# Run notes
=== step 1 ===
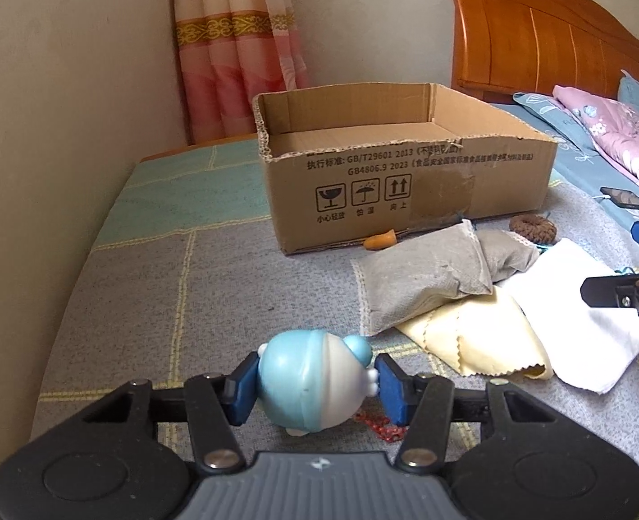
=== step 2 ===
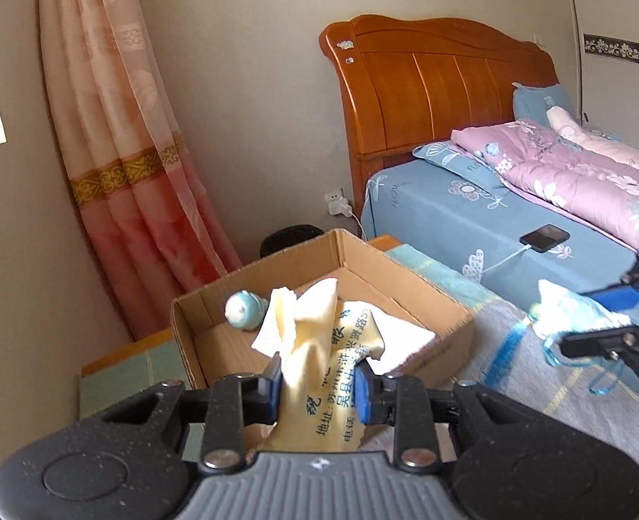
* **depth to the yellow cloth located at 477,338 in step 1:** 0.157 metres
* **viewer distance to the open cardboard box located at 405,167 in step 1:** 0.217 metres
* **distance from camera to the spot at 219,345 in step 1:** 0.188 metres
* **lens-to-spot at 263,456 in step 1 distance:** 0.058 metres
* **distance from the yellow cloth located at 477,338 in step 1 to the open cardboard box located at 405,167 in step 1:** 0.122 metres
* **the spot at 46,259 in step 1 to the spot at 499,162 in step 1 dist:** 0.377 metres
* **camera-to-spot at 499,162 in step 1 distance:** 0.229 metres
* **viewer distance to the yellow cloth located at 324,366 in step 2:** 0.128 metres
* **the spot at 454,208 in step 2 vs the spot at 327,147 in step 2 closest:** the spot at 454,208 in step 2
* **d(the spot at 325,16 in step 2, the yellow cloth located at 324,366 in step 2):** 1.372 metres
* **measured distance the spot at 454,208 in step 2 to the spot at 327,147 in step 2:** 0.619 metres
